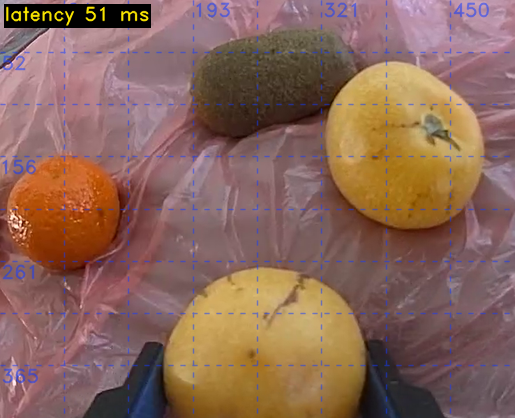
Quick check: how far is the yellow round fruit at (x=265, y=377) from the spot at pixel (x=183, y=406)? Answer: ~23 mm.
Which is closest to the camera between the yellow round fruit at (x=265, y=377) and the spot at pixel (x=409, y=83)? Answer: The yellow round fruit at (x=265, y=377).
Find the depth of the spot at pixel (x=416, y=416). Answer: ~77 mm.
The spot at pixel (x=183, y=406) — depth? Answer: ~94 mm.
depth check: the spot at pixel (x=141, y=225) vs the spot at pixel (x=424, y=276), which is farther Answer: The spot at pixel (x=141, y=225).
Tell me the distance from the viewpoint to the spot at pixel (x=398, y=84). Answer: ~121 mm.
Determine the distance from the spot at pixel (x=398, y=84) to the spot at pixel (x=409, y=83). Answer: ~4 mm.
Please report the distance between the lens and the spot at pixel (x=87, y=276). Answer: ~148 mm.
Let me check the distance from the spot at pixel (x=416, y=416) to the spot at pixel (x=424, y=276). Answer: ~49 mm.
